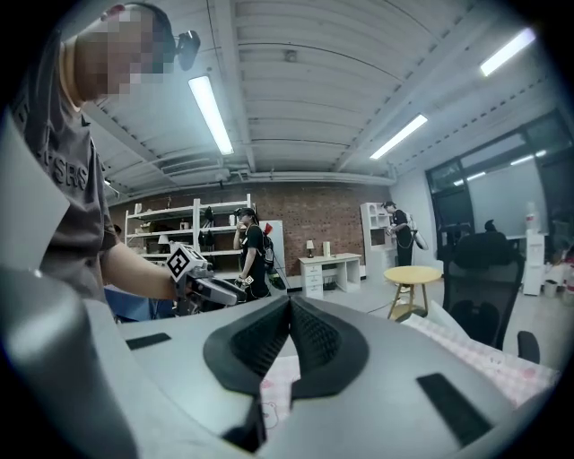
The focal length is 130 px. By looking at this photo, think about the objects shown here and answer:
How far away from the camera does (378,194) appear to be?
11.417 ft

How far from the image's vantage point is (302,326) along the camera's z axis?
0.079 meters

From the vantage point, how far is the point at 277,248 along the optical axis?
2374 millimetres

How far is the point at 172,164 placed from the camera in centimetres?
198.1

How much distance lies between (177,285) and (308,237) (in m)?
2.951

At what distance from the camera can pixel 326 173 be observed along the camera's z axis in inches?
111.75

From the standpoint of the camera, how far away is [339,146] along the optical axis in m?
2.396

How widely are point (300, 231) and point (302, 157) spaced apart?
5.537 feet

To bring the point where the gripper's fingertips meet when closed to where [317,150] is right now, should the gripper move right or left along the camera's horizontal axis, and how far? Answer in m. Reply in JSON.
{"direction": "right", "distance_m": 0.551}

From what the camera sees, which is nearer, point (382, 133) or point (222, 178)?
point (382, 133)

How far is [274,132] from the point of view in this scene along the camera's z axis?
1.964m

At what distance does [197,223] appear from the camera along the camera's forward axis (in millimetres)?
2146

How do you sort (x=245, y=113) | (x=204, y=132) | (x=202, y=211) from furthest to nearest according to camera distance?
(x=202, y=211), (x=204, y=132), (x=245, y=113)

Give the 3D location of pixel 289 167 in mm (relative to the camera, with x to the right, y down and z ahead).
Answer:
(-38, -1592, 3172)

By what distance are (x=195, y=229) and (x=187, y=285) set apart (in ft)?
7.842

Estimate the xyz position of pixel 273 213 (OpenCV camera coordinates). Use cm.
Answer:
(-38.5, -40.2, 307.6)

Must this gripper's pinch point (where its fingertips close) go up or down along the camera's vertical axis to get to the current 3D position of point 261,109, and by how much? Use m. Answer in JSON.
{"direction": "up", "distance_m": 1.733}

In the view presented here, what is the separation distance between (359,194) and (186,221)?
4.396 metres

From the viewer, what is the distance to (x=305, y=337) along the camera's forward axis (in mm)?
75

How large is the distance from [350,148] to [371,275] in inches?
115.44

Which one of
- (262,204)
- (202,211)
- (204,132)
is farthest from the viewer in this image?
(262,204)

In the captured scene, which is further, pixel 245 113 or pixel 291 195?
pixel 291 195

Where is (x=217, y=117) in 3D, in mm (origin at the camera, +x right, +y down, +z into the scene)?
(-815, -1263, 1137)

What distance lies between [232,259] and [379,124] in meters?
3.597

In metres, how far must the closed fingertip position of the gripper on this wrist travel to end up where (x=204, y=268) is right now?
0.285

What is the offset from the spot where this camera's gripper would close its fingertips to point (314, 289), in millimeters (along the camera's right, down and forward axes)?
(460, 1060, 2361)
